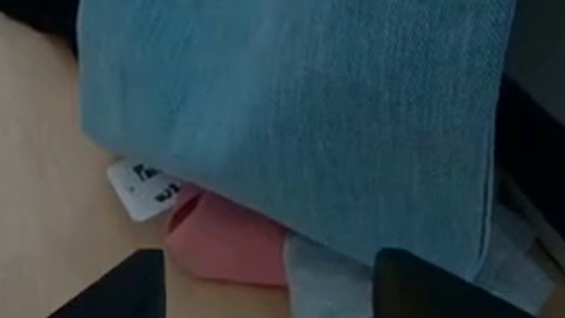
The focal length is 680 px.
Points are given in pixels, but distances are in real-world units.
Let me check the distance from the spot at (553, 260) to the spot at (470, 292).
roughly 25.4 centimetres
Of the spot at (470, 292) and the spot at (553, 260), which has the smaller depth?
That's the spot at (470, 292).
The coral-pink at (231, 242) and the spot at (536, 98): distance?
They're about 13.9 centimetres apart.
